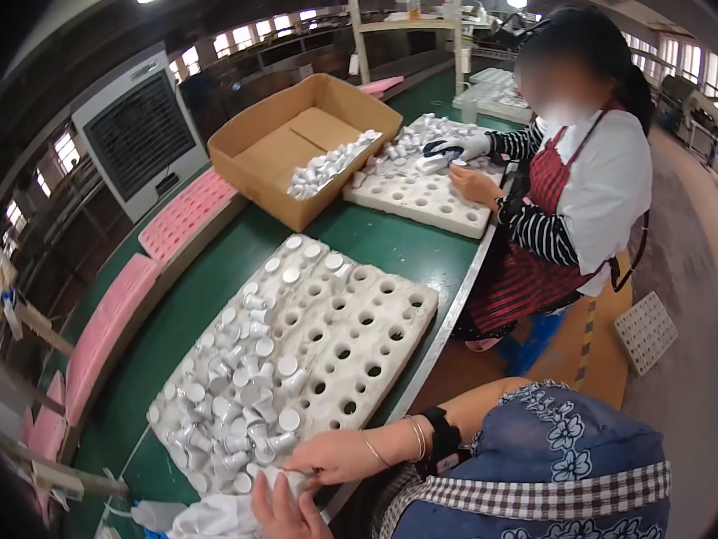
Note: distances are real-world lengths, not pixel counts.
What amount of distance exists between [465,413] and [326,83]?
3.183ft

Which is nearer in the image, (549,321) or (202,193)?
(549,321)

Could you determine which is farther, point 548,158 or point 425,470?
point 548,158

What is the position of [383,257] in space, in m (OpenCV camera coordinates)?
(0.050, -0.026, 0.576)

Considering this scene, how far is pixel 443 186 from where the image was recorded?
0.643 m

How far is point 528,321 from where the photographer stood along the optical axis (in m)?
0.771

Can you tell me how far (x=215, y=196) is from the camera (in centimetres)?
81.6

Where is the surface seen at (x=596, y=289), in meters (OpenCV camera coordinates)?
(0.617, 0.053, 0.518)

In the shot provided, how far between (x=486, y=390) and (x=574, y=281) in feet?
1.450

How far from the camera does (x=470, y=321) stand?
2.086ft

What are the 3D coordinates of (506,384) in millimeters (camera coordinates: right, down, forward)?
(196, 157, 309)

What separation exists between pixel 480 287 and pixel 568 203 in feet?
1.036

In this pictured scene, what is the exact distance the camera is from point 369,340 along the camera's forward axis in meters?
0.428

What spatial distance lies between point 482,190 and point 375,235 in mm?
268

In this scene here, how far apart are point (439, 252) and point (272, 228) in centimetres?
46.4

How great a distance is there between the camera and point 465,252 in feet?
1.804

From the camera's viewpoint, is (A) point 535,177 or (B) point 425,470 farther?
(A) point 535,177

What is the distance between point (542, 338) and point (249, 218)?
1032 millimetres

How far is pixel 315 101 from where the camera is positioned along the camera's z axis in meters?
0.841

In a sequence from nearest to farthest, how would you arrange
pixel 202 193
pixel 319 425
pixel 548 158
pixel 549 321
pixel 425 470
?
1. pixel 425 470
2. pixel 319 425
3. pixel 548 158
4. pixel 549 321
5. pixel 202 193

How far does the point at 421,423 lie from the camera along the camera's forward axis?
0.957 ft

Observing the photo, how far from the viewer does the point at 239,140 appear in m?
0.681

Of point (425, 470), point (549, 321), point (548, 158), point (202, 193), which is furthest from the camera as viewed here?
point (202, 193)
